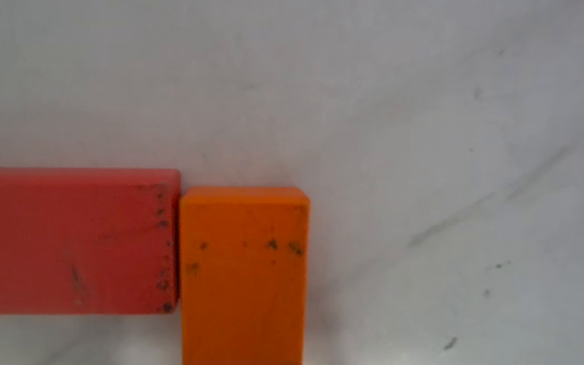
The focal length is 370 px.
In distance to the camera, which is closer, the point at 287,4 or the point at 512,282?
the point at 287,4

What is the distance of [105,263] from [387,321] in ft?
0.236

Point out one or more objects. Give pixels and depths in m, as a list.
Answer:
- red block [32,242]: 0.071 m
- orange block [244,306]: 0.080 m
- white marbled tabletop [491,39]: 0.094 m

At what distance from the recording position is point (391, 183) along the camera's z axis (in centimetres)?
9.6

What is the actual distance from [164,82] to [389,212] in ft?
0.201

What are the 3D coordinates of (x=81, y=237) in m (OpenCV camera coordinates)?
(-0.044, 0.011, 0.073)

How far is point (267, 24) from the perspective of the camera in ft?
0.278

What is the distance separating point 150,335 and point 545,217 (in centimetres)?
10.3

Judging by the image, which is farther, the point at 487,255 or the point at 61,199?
the point at 487,255

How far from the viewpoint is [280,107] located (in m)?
0.088

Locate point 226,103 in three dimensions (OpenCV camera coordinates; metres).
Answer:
(-0.016, -0.017, 0.086)

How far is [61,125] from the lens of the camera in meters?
0.080

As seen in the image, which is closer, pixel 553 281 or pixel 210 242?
pixel 210 242

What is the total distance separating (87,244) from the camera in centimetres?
7.3

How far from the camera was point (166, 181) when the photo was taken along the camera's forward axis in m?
0.075

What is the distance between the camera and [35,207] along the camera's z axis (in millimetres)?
70

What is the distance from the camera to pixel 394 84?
0.302ft
